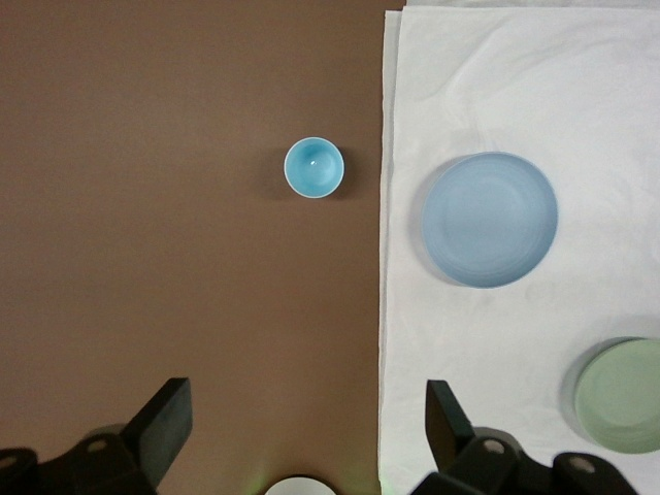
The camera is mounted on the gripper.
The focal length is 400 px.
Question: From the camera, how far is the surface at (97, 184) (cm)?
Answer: 59.8 cm

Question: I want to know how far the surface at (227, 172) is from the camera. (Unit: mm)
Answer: 592 mm

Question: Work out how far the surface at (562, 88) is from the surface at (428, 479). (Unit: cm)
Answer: 62.9 cm

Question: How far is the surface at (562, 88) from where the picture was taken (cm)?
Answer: 56.0 cm

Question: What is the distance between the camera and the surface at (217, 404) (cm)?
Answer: 66.1 cm

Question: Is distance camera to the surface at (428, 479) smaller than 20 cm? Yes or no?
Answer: yes

